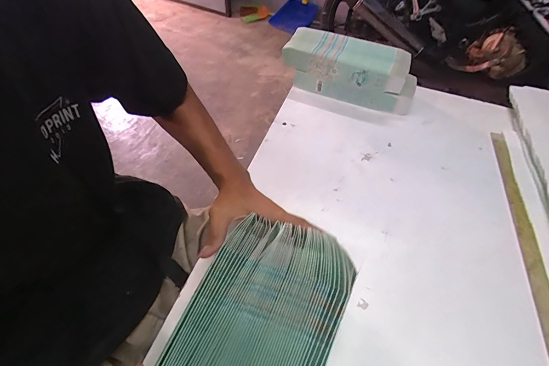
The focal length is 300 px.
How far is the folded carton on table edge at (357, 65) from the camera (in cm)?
63.0
